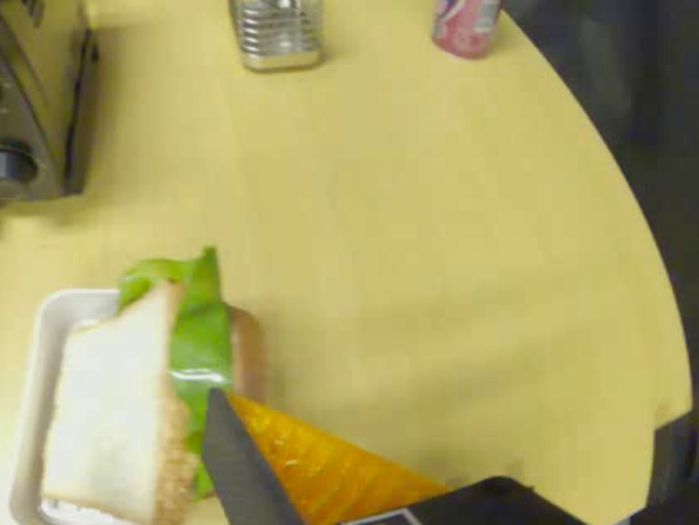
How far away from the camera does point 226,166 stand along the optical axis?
39.1 centimetres

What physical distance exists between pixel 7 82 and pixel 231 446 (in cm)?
23.7

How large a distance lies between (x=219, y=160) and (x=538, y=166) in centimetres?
27.2

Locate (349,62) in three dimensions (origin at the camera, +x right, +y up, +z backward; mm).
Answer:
(12, 205, -478)

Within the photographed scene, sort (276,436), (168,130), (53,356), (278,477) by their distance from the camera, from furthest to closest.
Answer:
1. (168,130)
2. (53,356)
3. (276,436)
4. (278,477)

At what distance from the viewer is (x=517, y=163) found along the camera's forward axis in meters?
0.443

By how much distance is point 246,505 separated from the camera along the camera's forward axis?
0.113 m

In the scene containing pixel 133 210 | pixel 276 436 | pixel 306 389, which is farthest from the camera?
pixel 133 210

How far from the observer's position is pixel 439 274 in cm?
37.5

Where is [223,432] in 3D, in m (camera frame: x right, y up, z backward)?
(-0.028, -0.050, -0.133)

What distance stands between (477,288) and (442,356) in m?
0.061

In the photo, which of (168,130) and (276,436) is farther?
(168,130)

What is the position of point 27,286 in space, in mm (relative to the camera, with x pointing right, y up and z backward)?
(-208, -23, -312)

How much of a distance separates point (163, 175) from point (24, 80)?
0.496ft

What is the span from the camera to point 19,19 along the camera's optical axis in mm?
230

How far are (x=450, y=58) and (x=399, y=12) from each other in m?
0.094

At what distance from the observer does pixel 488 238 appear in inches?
15.69

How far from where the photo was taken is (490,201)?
0.417 m

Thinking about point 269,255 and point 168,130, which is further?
point 168,130

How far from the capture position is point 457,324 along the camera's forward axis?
359mm

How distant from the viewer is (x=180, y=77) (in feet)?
1.427

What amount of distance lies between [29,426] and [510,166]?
40.4 cm

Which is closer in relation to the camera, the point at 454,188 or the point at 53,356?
the point at 53,356
